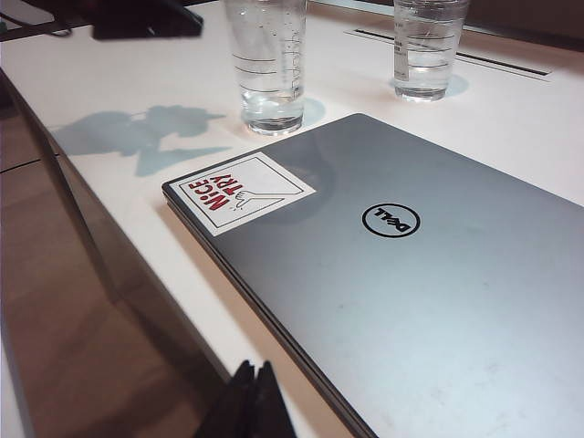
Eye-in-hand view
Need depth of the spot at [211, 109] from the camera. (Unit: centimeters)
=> Approximately 52.7 centimeters
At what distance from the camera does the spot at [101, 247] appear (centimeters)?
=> Approximately 152.4 centimeters
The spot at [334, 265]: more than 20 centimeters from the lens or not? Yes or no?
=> Yes
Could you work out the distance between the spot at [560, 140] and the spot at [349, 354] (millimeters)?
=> Approximately 355 millimeters
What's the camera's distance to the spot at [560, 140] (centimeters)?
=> Approximately 42.3 centimeters
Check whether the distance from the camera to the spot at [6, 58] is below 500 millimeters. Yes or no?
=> No
